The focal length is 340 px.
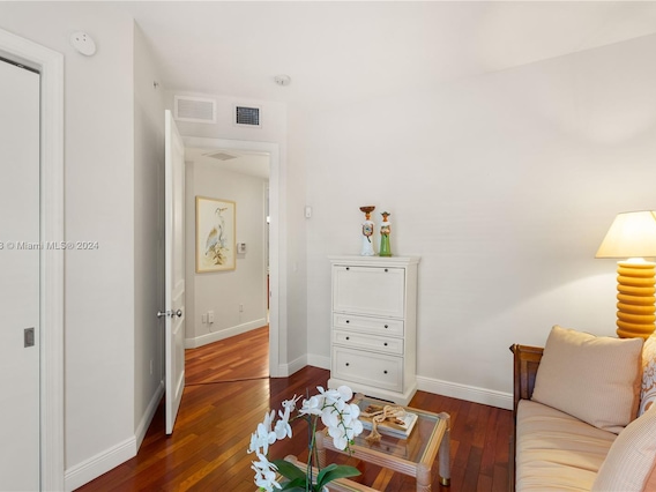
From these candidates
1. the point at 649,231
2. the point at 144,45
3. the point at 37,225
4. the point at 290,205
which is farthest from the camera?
the point at 290,205

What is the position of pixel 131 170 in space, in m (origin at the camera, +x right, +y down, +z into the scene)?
(-1.17, -0.45, 2.00)

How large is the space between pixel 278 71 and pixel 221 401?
2711 mm

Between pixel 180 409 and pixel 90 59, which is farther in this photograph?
pixel 180 409

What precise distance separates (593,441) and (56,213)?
267cm

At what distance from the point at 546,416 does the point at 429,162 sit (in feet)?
6.64

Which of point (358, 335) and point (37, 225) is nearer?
point (37, 225)

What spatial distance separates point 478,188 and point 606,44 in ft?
3.96

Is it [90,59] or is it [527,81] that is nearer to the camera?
[90,59]

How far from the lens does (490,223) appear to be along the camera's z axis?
2760mm

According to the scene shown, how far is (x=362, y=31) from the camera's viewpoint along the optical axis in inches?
87.4

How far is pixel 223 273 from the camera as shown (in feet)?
15.4

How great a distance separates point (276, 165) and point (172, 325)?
1.74m

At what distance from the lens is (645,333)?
1990 mm

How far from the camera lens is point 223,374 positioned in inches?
132

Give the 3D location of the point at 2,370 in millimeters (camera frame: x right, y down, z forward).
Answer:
(-1464, 558, 1504)

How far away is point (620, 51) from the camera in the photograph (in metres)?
2.35

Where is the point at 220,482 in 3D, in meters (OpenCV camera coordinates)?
(-0.59, 1.28, 1.84)

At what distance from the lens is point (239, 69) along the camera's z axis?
8.80ft

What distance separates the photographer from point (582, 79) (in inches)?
96.9

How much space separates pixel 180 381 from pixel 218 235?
2239mm

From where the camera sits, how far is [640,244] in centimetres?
192

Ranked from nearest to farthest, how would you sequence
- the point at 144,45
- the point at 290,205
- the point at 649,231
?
the point at 649,231 < the point at 144,45 < the point at 290,205
